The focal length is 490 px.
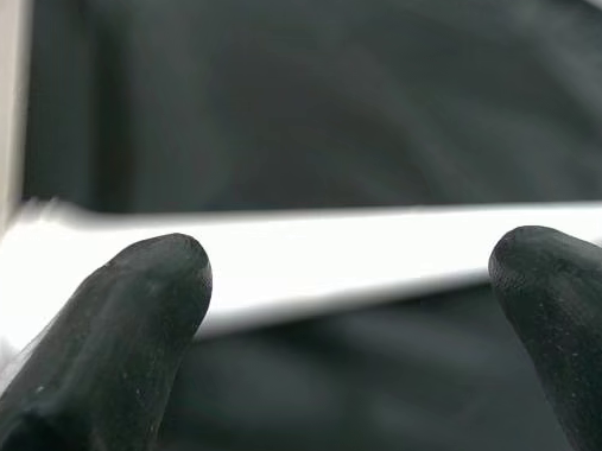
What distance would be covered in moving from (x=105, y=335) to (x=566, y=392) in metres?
0.07

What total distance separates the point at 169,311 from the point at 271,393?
0.09 meters

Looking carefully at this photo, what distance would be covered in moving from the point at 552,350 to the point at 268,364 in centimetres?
10.9

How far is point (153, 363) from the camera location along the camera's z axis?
7.3 centimetres

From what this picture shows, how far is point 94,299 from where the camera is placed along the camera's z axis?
70mm

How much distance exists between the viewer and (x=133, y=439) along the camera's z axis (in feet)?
0.23

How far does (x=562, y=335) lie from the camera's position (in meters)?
0.07

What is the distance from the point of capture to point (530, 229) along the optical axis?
0.10m

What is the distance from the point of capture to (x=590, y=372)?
68mm

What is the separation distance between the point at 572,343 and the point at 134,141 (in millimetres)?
209

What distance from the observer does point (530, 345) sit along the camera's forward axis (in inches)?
3.44

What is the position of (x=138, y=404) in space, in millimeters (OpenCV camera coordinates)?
(-23, 25, 69)

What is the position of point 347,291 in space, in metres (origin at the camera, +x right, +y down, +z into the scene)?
(0.019, 0.027, 0.197)

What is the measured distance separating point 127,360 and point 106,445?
11mm

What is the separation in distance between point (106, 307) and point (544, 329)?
0.227 feet

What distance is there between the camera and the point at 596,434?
0.225 feet

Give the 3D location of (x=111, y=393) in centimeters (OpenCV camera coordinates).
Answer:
(-2.4, 2.2, 6.2)

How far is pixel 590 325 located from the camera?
0.07 m
